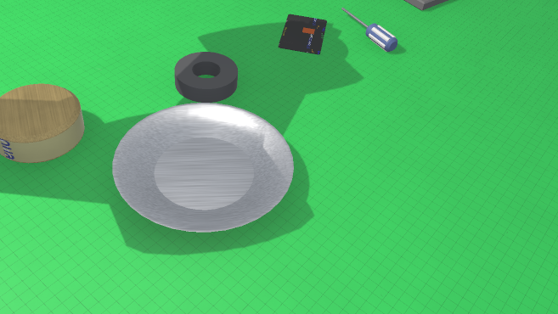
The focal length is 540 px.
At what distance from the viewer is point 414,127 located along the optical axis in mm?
591

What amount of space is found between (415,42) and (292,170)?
318 millimetres

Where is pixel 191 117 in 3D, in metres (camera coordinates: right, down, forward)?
(-0.090, -0.040, 0.547)

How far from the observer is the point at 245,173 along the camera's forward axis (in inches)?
20.20

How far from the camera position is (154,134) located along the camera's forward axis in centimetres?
52.6

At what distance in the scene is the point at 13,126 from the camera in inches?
19.02

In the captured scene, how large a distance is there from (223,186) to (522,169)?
306 mm

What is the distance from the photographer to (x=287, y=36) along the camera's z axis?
696mm

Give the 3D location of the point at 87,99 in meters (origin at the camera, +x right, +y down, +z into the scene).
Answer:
(-0.206, -0.062, 0.572)

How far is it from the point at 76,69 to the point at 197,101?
0.491 feet

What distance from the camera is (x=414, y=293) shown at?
0.444m

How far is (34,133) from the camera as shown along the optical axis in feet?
1.574

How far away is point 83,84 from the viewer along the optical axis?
590 mm

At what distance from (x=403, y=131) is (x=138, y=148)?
280 mm
